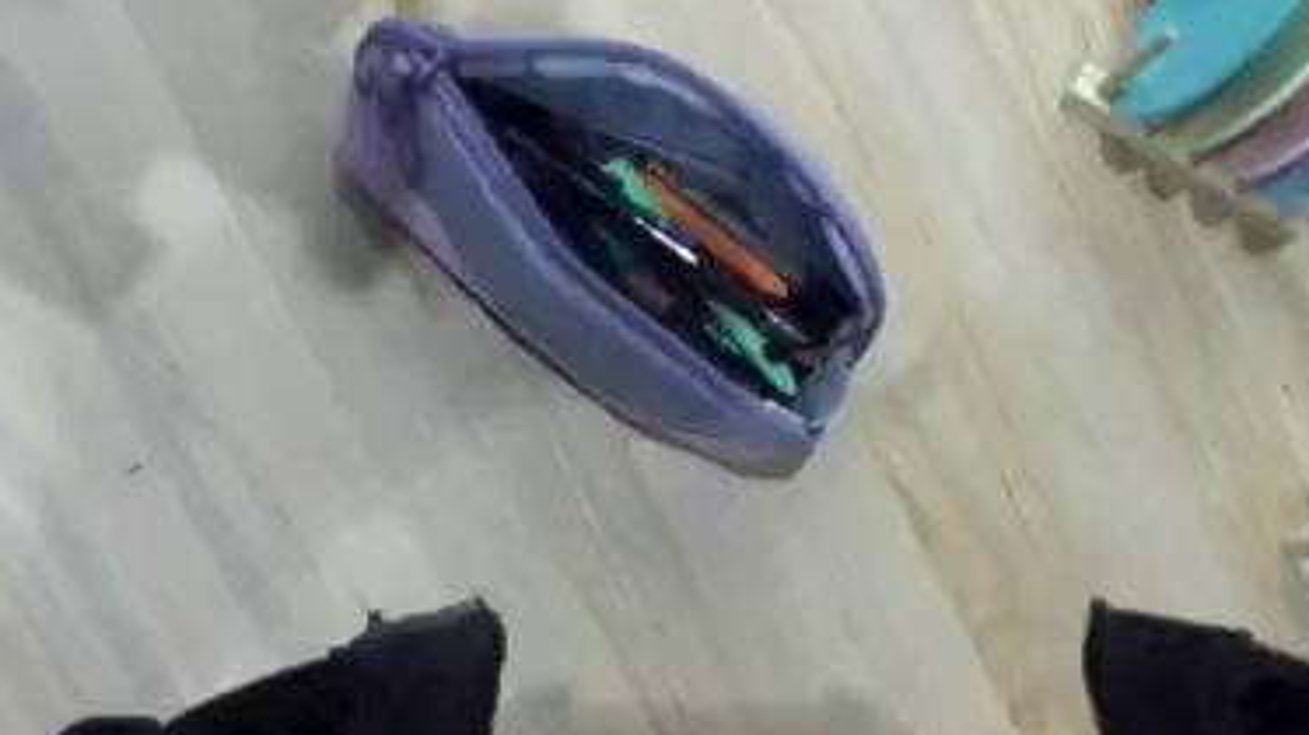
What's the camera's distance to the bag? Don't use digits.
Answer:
forty-nine centimetres
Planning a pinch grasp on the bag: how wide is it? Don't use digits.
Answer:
twelve centimetres
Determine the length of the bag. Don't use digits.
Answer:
twenty-one centimetres
